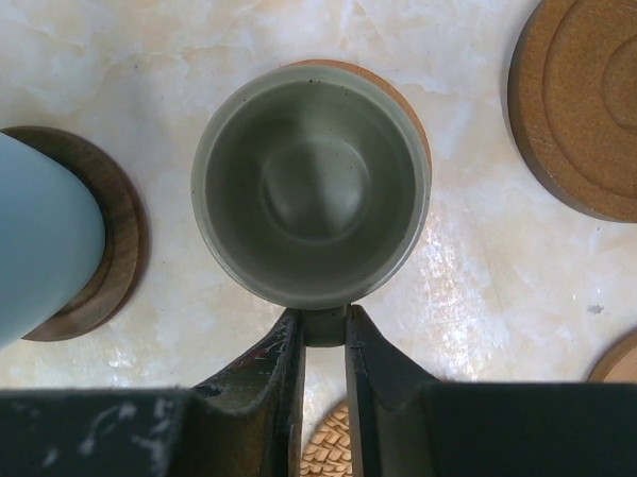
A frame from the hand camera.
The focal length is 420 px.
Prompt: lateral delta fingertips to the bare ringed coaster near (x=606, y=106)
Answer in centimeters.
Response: I'd say 11.0 cm right.

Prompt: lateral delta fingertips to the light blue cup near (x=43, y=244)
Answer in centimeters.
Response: I'd say 8.7 cm left.

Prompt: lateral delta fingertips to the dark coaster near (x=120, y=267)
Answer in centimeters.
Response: I'd say 8.7 cm left.

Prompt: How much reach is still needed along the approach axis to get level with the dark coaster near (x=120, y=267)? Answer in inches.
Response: Around 1.1 in to go.

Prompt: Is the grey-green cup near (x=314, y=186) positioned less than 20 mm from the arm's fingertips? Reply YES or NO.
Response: NO.

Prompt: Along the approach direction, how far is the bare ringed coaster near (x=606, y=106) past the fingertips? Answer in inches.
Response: 2.8 in in the pointing direction.

